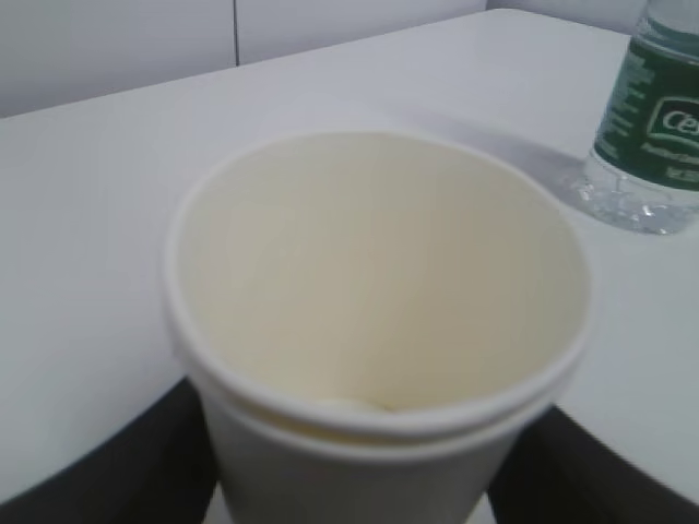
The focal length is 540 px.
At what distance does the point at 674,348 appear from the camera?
192 millimetres

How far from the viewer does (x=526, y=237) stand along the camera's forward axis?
0.310ft

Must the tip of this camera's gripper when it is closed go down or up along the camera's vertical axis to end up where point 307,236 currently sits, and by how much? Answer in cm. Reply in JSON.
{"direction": "up", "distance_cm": 3.3}

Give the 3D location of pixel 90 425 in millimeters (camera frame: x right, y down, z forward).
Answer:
(-72, 51, 151)

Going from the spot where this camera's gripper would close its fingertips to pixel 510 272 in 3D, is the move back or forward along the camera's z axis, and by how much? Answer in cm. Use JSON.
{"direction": "back", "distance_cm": 2.1}

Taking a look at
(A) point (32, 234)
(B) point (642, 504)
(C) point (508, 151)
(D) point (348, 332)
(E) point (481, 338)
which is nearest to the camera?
(B) point (642, 504)

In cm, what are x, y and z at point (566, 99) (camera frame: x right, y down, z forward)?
(16.1, -10.7, 40.1)

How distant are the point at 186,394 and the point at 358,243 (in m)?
0.046

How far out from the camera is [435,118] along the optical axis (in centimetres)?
35.3

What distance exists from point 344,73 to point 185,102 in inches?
5.10

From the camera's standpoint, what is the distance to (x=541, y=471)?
8.8 centimetres

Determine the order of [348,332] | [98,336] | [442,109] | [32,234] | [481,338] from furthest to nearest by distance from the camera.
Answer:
1. [442,109]
2. [32,234]
3. [98,336]
4. [348,332]
5. [481,338]

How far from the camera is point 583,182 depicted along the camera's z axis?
27.4cm

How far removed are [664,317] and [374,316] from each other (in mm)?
137

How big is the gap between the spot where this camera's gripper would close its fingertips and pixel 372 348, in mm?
17

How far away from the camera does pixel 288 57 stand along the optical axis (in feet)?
1.458

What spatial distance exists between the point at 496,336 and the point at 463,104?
0.303 metres

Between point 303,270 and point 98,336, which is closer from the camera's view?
point 303,270

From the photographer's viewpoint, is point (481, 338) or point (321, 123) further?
point (321, 123)

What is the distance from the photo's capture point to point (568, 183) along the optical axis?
0.950ft

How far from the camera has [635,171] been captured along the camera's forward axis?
24.4 centimetres

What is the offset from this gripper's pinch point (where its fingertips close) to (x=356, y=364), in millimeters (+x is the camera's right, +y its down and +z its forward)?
(0, 0, 20)

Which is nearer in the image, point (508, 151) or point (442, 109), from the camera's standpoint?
point (508, 151)

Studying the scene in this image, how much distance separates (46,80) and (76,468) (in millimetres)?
335

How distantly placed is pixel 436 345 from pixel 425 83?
32.3 centimetres

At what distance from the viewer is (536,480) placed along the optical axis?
0.292 feet

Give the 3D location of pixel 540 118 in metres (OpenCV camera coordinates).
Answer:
(0.129, -0.085, 0.366)
